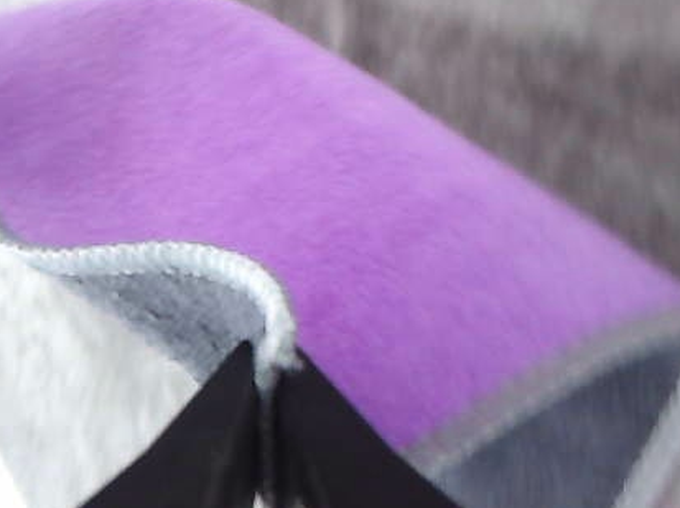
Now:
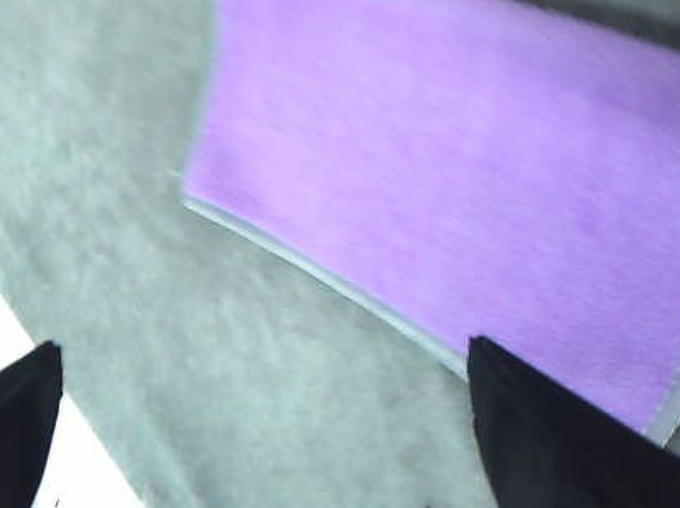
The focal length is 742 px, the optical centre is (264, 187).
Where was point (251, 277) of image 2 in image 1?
[163, 392]
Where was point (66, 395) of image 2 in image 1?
[14, 490]
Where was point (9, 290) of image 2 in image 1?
out of view
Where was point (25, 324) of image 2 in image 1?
out of view
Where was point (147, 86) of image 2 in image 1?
hidden
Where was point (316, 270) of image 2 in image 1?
hidden
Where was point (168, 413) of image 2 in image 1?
out of view
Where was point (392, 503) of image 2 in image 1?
out of view
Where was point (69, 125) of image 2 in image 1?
hidden
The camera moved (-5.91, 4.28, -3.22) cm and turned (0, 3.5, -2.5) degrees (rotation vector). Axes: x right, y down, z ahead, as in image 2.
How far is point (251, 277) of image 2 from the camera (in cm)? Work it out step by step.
Same point in image 1: (163, 392)
Lens distortion: small
With the camera's turn undone = (163, 392) rotated by (0, -3.5, 2.5) degrees = (107, 389)
Disparity in x = 107 − 251 = -144 px
Pixels from centre = 107 − 264 = -157 px
Depth = (focal length × move right − pixels from centre × move ahead) ÷ disparity = (742 × (-5.91) − (-157) × (-3.22)) ÷ (-144) = (-4385.22 − 505.54) ÷ (-144) = -4890.76 ÷ (-144) = 34.0 cm
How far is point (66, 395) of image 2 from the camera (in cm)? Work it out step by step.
Same point in image 1: (14, 490)
Lens distortion: small
With the camera's turn undone = (14, 490) rotated by (0, -3.5, 2.5) degrees = (-51, 485)
Disparity in x = -51 − 66 = -117 px
Pixels from centre = -51 − 264 = -315 px
Depth = (focal length × move right − pixels from centre × move ahead) ÷ disparity = (742 × (-5.91) − (-315) × (-3.22)) ÷ (-117) = (-4385.22 − 1014.3) ÷ (-117) = -5399.52 ÷ (-117) = 46.1 cm
